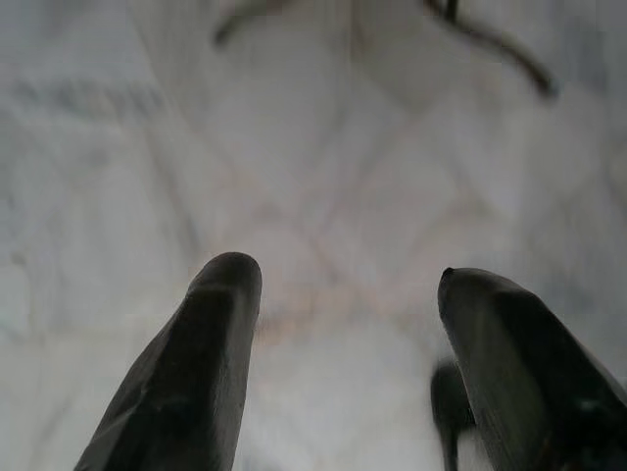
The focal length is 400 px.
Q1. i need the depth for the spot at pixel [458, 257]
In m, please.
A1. Seen from the camera, the spot at pixel [458, 257] lies at a depth of 0.688 m.

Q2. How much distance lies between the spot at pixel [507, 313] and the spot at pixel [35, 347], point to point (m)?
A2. Straight-line distance, the spot at pixel [507, 313] to the spot at pixel [35, 347]: 0.990 m.

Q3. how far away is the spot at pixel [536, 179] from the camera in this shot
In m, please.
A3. The spot at pixel [536, 179] has a depth from the camera of 0.768 m.

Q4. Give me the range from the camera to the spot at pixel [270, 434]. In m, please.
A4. The camera is separated from the spot at pixel [270, 434] by 0.668 m.

